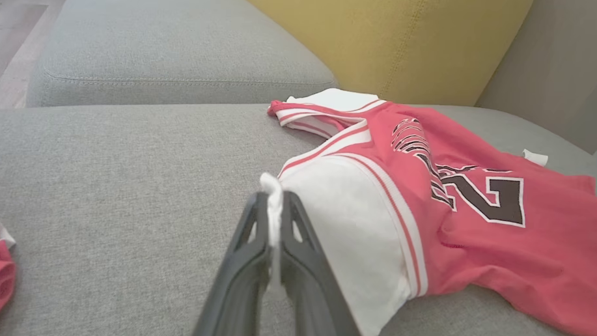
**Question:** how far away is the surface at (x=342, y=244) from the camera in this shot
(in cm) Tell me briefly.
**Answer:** Along the camera's viewing axis, the surface at (x=342, y=244) is 13.7 cm out.

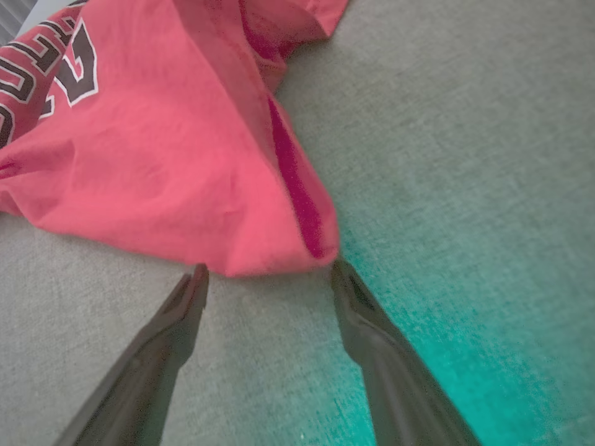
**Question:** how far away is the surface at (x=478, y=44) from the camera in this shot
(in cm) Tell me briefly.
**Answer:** Along the camera's viewing axis, the surface at (x=478, y=44) is 12.1 cm out.

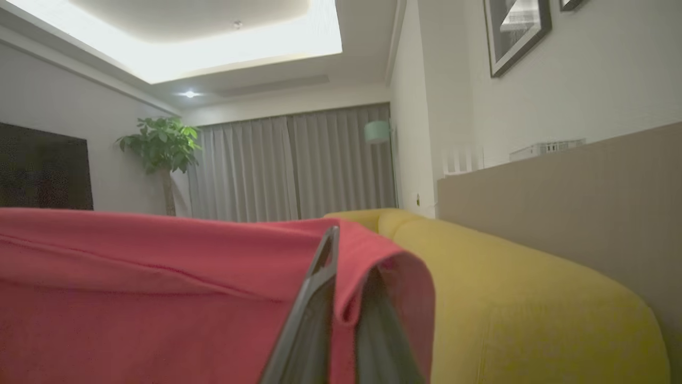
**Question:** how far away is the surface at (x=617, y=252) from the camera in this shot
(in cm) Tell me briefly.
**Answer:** Along the camera's viewing axis, the surface at (x=617, y=252) is 44.8 cm out.

